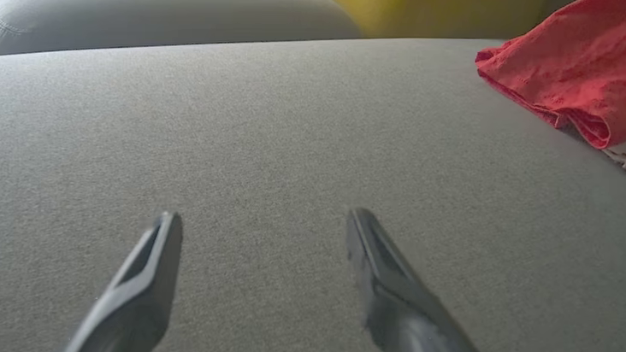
Which has the larger distance to the camera, the spot at [364, 8] or the spot at [263, 274]? the spot at [364, 8]
the depth at the spot at [514, 196]? 0.273 m
What's the camera's distance to the spot at [37, 70]? 0.302 m
Along the viewing direction, how far away is the spot at [197, 300]? 0.173 m
Depth to the spot at [236, 52], please. 0.375 m
Can you measure the spot at [263, 274] to the spot at [37, 70]? 0.259 m
